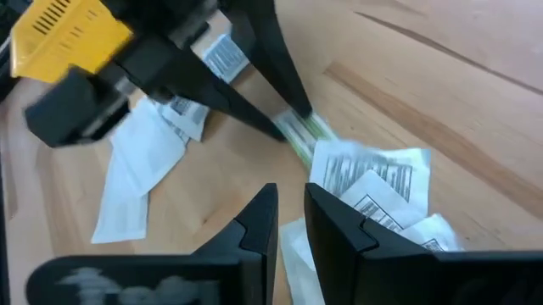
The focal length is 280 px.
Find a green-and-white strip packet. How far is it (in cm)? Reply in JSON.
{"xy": [302, 130], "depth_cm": 16.4}
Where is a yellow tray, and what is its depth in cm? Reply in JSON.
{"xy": [69, 33], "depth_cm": 26.0}
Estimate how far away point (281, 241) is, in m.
0.147
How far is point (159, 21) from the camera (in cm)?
14.2
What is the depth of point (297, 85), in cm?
16.2
